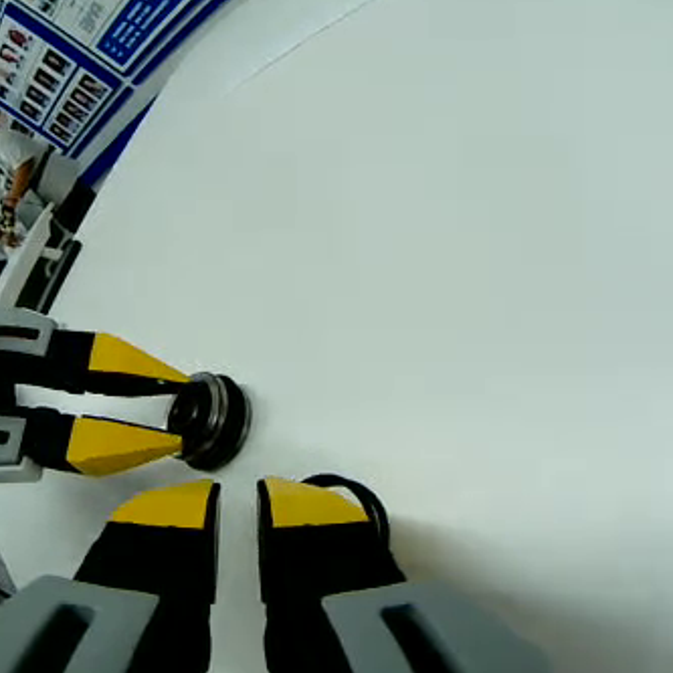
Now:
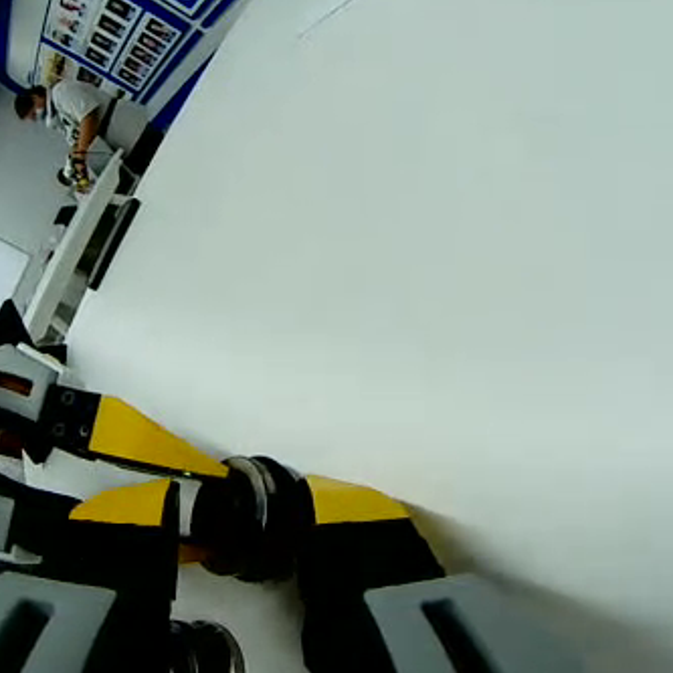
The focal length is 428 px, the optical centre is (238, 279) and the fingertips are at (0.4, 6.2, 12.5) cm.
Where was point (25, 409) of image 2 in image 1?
[33, 349]
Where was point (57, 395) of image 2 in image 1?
[60, 337]
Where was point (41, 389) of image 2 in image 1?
[47, 334]
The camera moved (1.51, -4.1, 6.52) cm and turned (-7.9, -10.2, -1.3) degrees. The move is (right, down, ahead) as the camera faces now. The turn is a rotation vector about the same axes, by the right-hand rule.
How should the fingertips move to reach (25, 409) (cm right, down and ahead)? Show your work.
In image 1: (33, 349)
Lens distortion: significant, but it mostly cancels in the depth
Corrected for the turn = (33, 349) rotated by (7.9, 10.2, 1.3) degrees = (121, 283)
Shift in y = 283 - 409 = -126 px
Pixels from centre = 283 - 279 = 4 px
Depth = (focal length · move down - pixels from centre · move ahead) / shift = (428 · (-4.1) - 4 · 6.52) / (-126) = (-1754.8 - 26.08) / (-126) = -1780.88 / (-126) = 14.1 cm
Right of the camera ≈ -8.0 cm
Down from the camera ≈ 4.9 cm
Offset = (right, down, depth) - fingertips = (-8.0, 4.9, 14.1) - (0.4, 6.2, 12.5) = (-8.4, -1.3, 1.6) cm
If I closed now, would that point be between the fingertips? no
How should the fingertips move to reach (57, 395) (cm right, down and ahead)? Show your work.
In image 1: (60, 337)
Lens distortion: significant, but it mostly cancels in the depth
Corrected for the turn = (60, 337) rotated by (7.9, 10.2, 1.3) degrees = (145, 273)
Shift in y = 273 - 395 = -122 px
Pixels from centre = 273 - 279 = -6 px
Depth = (focal length · move down - pixels from centre · move ahead) / shift = (428 · (-4.1) - (-6) · 6.52) / (-122) = (-1754.8 - (-39.12)) / (-122) = -1715.68 / (-122) = 14.1 cm
Right of the camera ≈ -6.5 cm
Down from the camera ≈ 4.2 cm
Offset = (right, down, depth) - fingertips = (-6.5, 4.2, 14.1) - (0.4, 6.2, 12.5) = (-6.9, -2.0, 1.6) cm
If I closed now, would that point be between the fingertips? no
